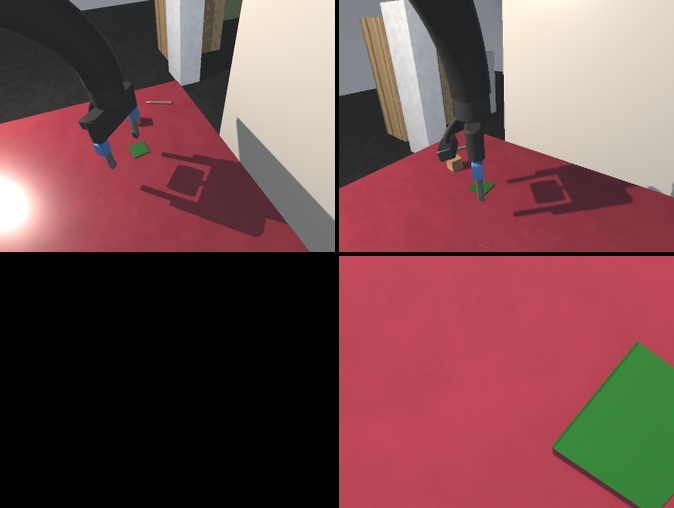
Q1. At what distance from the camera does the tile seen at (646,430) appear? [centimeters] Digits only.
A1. 16

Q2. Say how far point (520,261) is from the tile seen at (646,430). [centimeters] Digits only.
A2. 8

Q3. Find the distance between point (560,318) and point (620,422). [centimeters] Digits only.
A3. 4

